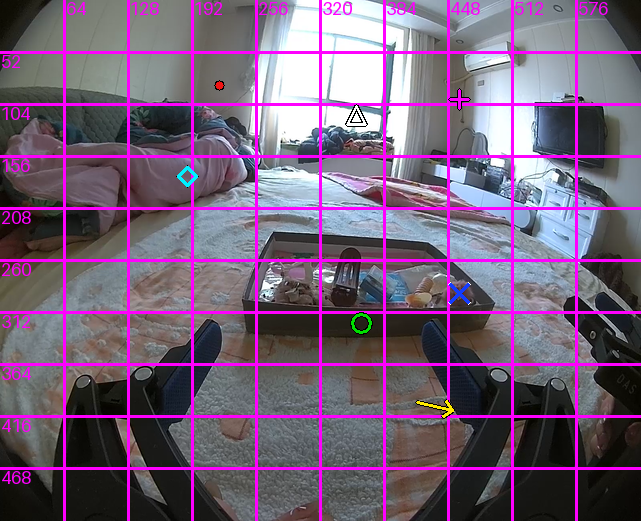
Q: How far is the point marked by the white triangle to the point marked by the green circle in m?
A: 3.60
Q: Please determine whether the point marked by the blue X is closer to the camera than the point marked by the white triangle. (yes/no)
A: yes
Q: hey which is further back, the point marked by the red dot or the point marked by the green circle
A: point marked by the red dot
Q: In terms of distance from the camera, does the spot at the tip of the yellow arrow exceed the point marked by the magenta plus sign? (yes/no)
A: no
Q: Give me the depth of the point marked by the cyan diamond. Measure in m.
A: 0.66
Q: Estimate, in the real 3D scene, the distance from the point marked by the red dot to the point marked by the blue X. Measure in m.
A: 3.17
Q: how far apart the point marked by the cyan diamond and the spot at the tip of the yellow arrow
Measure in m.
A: 0.82
